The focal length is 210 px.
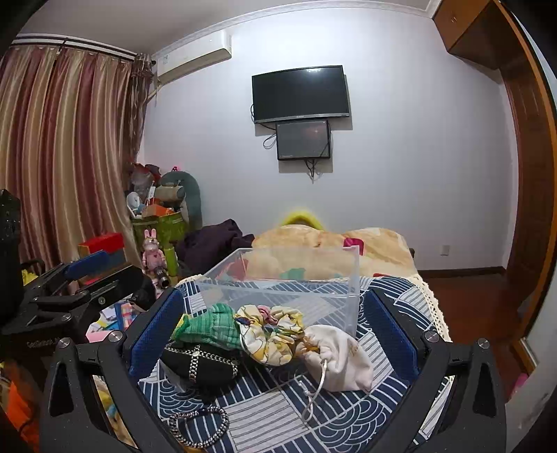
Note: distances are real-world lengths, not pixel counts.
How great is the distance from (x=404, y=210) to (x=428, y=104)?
0.926 m

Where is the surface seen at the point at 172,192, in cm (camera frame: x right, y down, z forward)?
(-88.5, -35.0, 176.1)

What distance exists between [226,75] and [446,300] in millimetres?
2630

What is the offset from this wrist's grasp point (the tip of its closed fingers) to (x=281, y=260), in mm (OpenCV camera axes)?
(18, 25, 321)

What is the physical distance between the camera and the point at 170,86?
172.0 cm

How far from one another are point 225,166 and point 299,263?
1.559 meters

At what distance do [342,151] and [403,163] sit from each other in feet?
1.626

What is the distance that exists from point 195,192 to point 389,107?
1.776m

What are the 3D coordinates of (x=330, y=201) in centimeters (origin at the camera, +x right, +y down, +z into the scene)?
(45.0, -23.3, 161.9)

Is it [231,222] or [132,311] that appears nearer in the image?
[132,311]

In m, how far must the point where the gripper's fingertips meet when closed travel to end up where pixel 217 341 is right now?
0.147

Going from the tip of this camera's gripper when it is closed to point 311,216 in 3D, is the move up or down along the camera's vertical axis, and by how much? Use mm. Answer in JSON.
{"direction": "up", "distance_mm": 150}

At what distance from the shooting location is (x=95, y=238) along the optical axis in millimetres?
961

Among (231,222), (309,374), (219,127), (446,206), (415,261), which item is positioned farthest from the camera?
(219,127)

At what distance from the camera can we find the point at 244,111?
1.608m

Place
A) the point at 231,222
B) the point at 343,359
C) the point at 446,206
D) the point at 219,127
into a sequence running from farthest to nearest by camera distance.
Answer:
the point at 219,127
the point at 446,206
the point at 231,222
the point at 343,359

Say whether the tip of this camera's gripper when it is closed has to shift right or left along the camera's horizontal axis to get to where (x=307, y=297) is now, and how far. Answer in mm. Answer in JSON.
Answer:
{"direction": "right", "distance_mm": 45}

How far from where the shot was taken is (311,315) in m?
0.276

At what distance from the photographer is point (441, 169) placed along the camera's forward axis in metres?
1.264

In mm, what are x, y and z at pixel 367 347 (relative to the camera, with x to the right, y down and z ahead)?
(127, 155, 237)

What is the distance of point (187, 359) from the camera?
0.667 ft

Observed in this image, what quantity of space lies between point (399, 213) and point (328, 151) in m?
0.738

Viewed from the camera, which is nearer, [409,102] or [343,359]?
[343,359]

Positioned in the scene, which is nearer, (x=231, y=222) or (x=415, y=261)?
(x=231, y=222)

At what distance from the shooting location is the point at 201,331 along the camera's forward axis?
0.226 metres

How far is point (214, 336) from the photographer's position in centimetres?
22.4

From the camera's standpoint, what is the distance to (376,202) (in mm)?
1512
